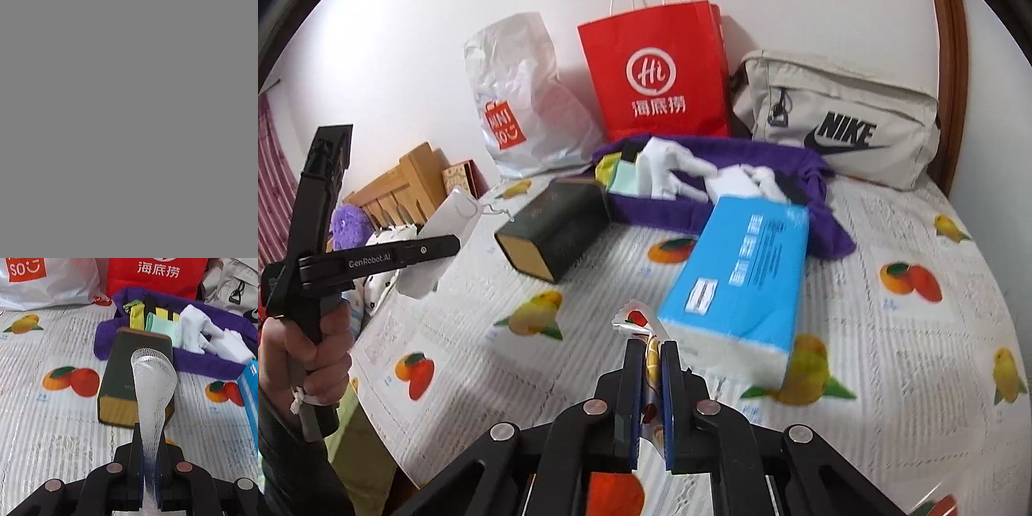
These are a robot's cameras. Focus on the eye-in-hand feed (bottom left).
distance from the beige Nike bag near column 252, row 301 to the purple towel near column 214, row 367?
26.7 cm
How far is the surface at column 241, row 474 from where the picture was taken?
21.1 cm
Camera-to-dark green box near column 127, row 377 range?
20.9 cm
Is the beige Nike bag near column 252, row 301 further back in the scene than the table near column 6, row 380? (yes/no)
yes
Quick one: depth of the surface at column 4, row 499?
15.9 cm
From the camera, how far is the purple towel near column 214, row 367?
30.4 cm
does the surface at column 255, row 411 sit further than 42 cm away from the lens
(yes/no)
no
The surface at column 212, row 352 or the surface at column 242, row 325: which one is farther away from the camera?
the surface at column 242, row 325
